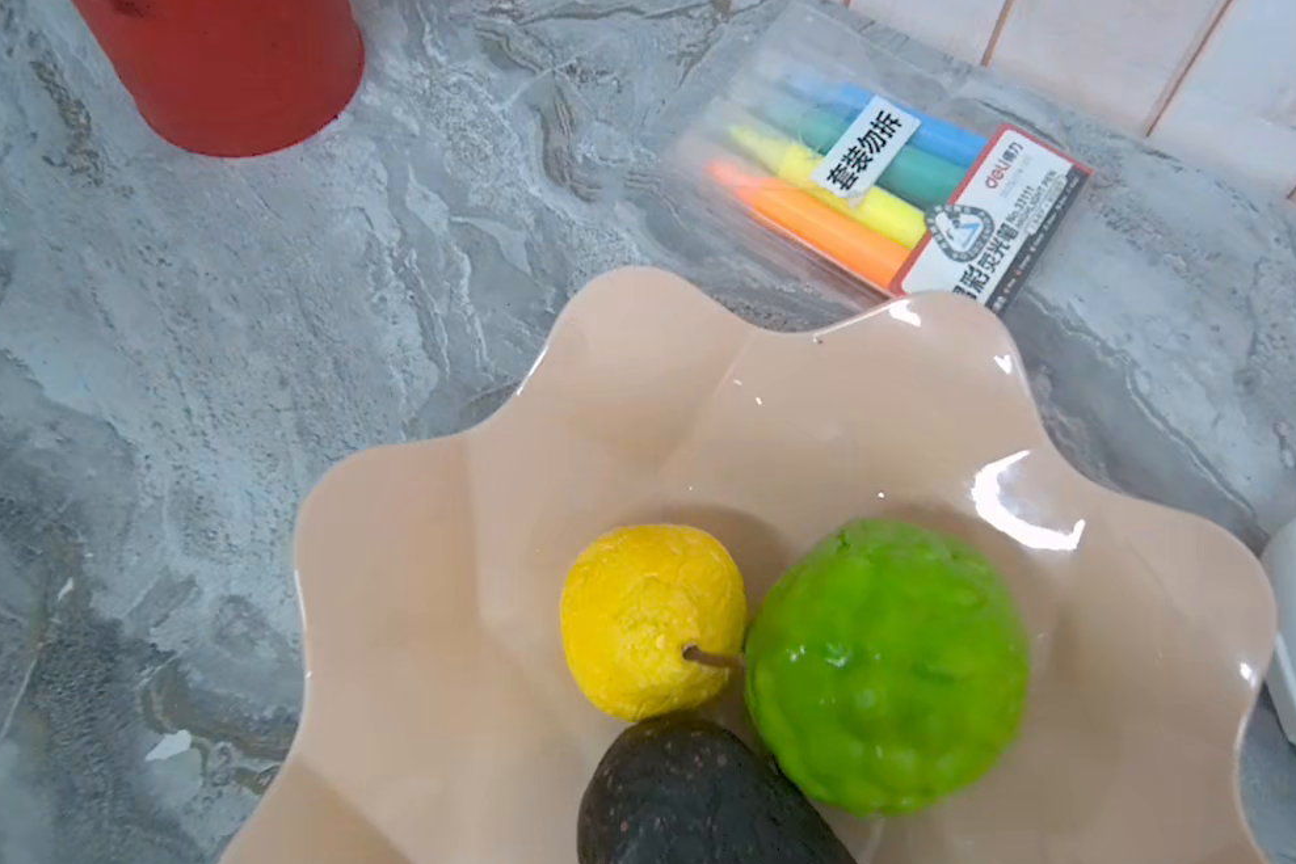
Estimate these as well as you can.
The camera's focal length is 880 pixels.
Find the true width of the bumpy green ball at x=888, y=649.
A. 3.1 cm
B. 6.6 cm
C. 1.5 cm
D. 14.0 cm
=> B
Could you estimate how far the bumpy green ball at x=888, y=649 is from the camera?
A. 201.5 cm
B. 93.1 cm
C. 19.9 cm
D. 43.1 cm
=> C
